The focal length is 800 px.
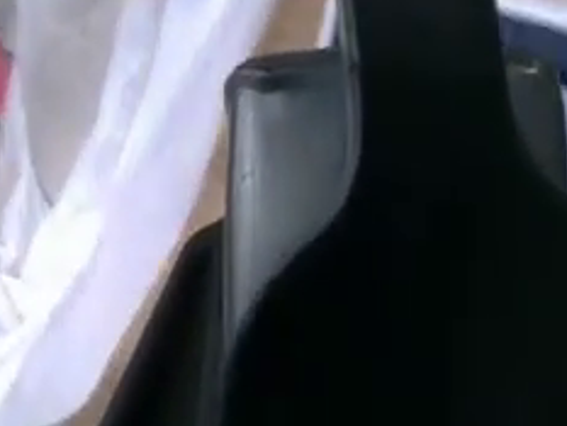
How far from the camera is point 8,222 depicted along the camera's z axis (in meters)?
0.337

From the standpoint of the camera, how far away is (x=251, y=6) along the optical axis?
0.872 feet

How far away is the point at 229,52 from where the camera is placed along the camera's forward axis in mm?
271

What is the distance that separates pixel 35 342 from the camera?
0.263 meters

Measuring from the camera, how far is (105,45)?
1.093 feet

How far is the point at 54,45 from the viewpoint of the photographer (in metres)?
0.335
